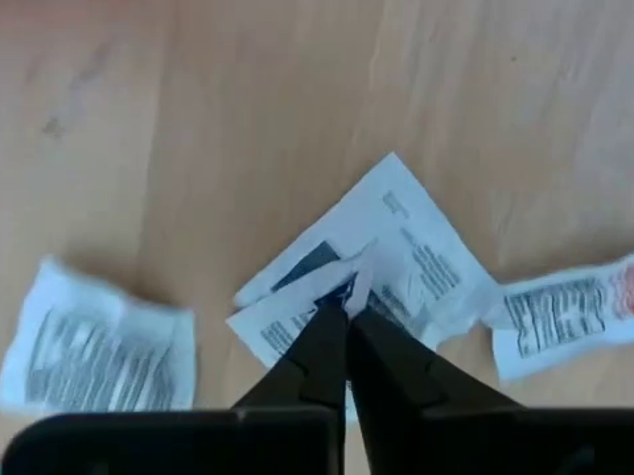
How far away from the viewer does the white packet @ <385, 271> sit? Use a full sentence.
The white packet @ <385, 271> has a depth from the camera of 110 millimetres.
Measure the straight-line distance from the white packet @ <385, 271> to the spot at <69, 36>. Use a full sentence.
distance from the white packet @ <385, 271> to the spot at <69, 36> is roughly 92 millimetres
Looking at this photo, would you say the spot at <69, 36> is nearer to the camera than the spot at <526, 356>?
Yes.
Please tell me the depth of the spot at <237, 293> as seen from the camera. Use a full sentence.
The z-distance from the camera to the spot at <237, 293> is 111 millimetres.
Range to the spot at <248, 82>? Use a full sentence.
The spot at <248, 82> is at a depth of 99 millimetres.
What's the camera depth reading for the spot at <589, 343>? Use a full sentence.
The z-distance from the camera to the spot at <589, 343> is 122 millimetres.
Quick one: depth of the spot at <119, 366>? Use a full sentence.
The spot at <119, 366> appears at a camera distance of 110 millimetres.
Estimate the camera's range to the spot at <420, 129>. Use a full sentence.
The camera is separated from the spot at <420, 129> by 105 millimetres.
